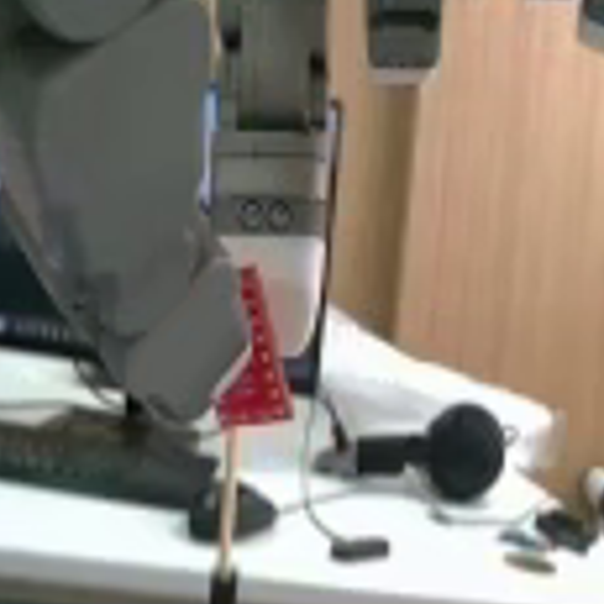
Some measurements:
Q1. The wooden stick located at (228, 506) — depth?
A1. 0.30 metres

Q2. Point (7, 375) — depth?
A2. 1.32 metres

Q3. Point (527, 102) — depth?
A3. 2.60 metres

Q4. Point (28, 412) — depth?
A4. 1.09 metres

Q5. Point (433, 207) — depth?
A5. 2.57 metres

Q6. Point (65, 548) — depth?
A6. 0.65 metres

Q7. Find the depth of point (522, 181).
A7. 2.61 metres

